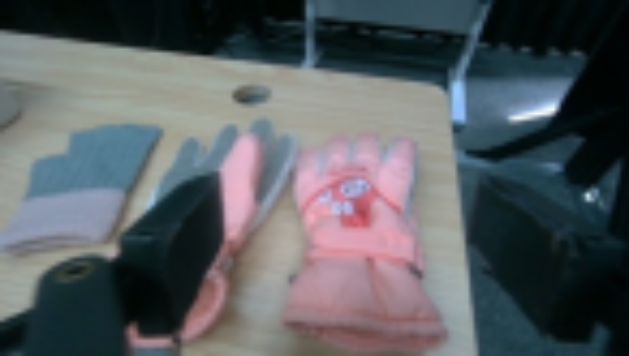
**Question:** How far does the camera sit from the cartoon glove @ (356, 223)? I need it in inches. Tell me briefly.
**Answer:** Estimated at 9.3in.

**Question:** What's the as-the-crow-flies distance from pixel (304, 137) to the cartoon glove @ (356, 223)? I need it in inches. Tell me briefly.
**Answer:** The distance is about 6.0in.

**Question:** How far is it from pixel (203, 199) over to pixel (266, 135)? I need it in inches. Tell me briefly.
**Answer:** I'd say 9.4in.

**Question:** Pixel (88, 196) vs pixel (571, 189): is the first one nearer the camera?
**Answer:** yes

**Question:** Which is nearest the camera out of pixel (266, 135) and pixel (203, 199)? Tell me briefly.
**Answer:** That would be pixel (203, 199).

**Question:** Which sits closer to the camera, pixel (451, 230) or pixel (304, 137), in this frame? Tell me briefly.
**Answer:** Pixel (451, 230) is closest.

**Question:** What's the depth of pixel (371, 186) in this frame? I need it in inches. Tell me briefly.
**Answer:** Roughly 9.5in.

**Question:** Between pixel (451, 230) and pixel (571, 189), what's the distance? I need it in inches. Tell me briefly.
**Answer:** Somewhere around 44.1in.

